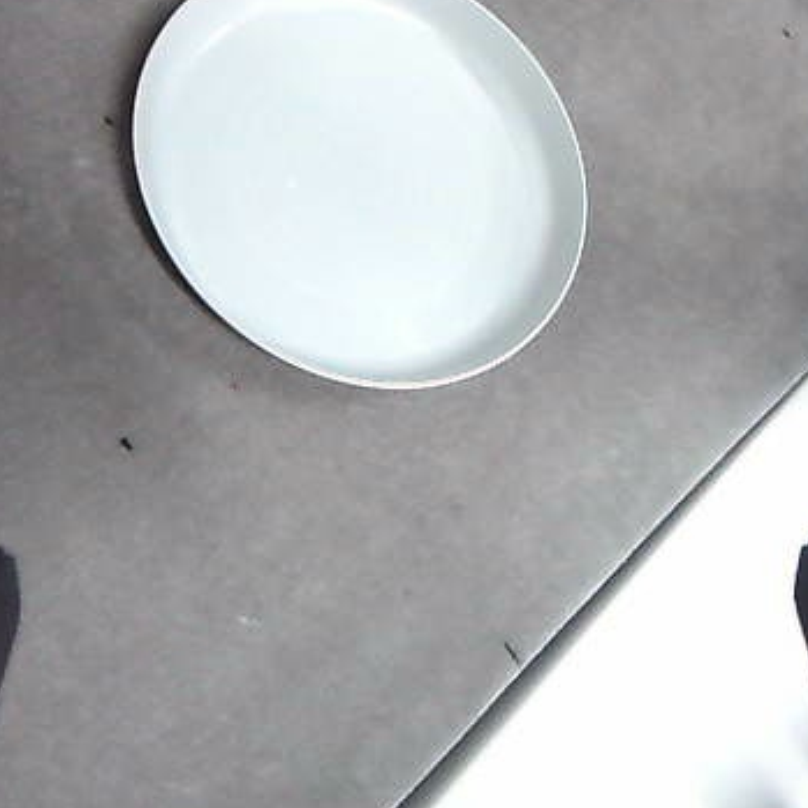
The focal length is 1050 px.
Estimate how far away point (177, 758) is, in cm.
33.8
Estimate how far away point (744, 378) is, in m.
0.468
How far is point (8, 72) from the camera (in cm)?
38.8
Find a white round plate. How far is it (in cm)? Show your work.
Pixel: (360, 167)
Opposite edges: (177, 11), (543, 325)
Span in pixels = √((543 − 177)² + (325 − 11)²) = 482 px
True span ≈ 18.8 cm
Depth = focal length × true span / span in pixels = 1050 × 18.8 / 482 = 41.0 cm
